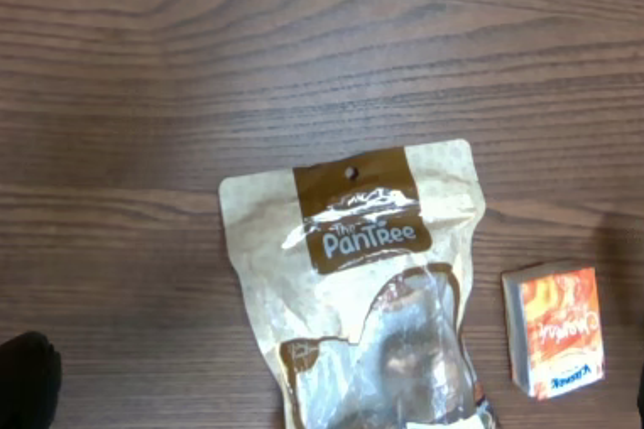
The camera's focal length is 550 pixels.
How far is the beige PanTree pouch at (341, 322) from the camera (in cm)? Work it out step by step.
Real size ≈ 12.5 cm
Endpoints: (254, 333), (464, 307)
Apparent size = √((464 - 254)² + (333 - 307)²) = 212 px
Distance = focal length · real size / apparent size = 550 · 12.5 / 212 = 32.4 cm
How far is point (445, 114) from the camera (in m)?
0.339
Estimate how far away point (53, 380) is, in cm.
9.4
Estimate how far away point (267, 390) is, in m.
0.326
